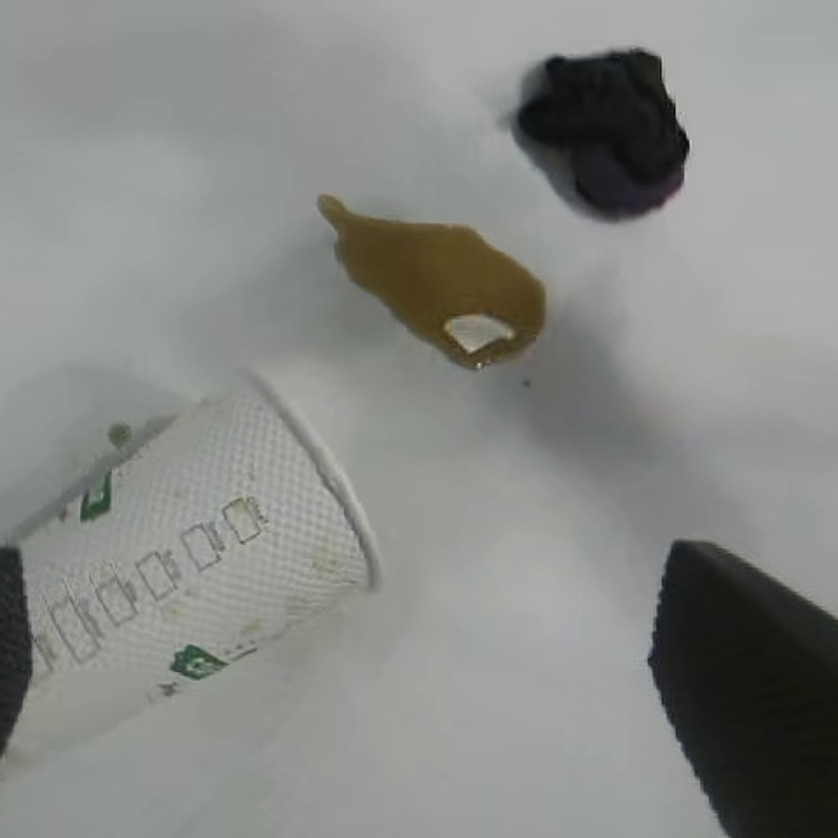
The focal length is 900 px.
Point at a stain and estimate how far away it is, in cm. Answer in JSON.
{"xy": [447, 283], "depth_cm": 38.2}
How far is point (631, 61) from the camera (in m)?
0.389
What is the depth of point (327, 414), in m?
0.396
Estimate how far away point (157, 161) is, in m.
0.392
